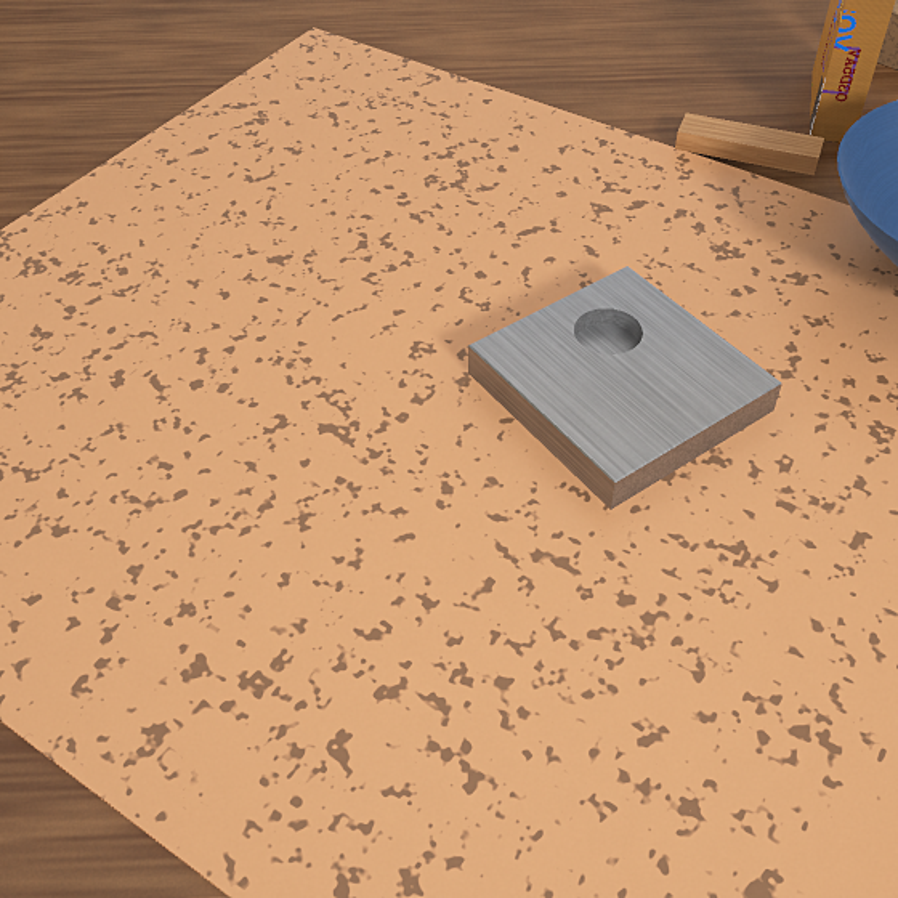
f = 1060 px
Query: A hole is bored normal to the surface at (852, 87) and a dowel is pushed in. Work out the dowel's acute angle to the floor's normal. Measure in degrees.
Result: 90
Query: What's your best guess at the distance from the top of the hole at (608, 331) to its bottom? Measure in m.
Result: 0.008
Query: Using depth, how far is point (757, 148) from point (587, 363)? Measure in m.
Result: 0.170
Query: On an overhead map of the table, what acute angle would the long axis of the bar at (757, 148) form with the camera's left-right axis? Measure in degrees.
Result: 21
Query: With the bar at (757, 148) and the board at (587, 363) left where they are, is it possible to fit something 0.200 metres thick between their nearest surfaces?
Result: No.
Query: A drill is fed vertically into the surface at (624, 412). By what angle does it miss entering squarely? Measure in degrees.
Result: 0
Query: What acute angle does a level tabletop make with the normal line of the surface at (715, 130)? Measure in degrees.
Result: 89
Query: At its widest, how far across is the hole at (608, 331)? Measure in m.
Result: 0.025
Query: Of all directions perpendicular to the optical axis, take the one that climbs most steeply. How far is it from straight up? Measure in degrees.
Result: 48
